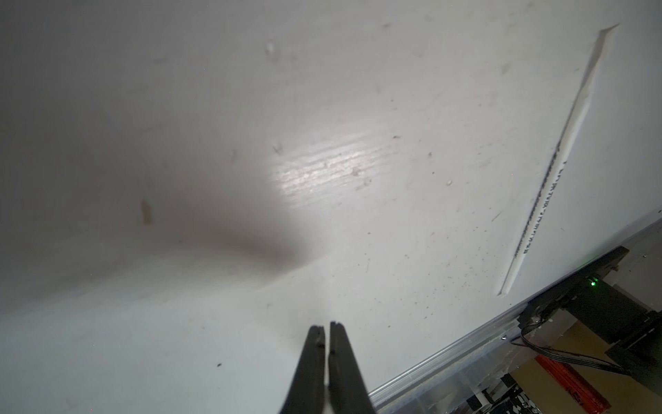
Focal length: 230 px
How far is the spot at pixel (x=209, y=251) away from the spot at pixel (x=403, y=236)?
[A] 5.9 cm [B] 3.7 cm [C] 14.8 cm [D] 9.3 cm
[D]
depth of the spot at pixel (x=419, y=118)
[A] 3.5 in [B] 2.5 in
[A]
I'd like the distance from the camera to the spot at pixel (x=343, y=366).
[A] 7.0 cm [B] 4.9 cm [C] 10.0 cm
[A]
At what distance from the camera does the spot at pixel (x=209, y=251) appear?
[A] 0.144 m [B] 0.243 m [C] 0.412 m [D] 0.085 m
[D]
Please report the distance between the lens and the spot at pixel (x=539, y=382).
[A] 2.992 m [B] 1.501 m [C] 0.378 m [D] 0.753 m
[D]
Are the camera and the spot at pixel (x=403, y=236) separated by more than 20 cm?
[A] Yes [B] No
[B]
